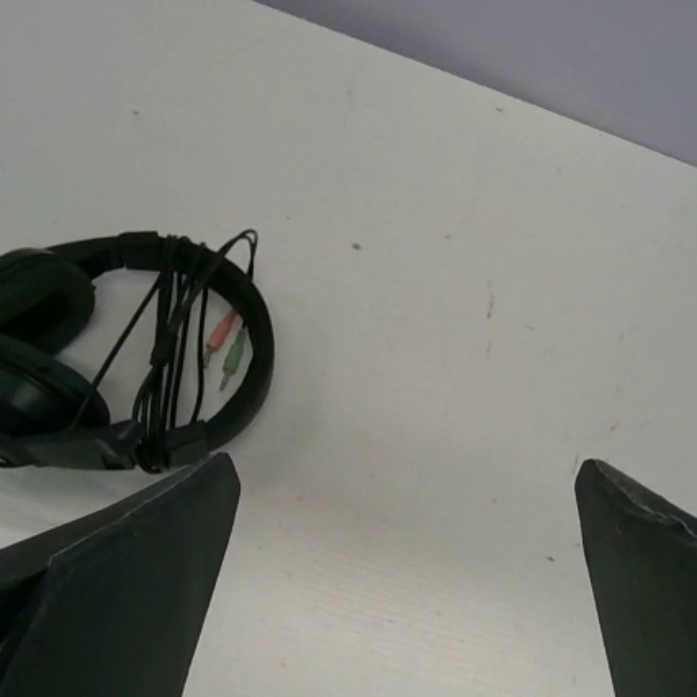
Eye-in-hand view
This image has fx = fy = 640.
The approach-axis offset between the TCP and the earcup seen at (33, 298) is 7.6 in.
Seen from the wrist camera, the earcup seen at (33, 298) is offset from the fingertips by 8.8 in left.
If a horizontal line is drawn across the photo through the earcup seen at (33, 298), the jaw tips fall below it.
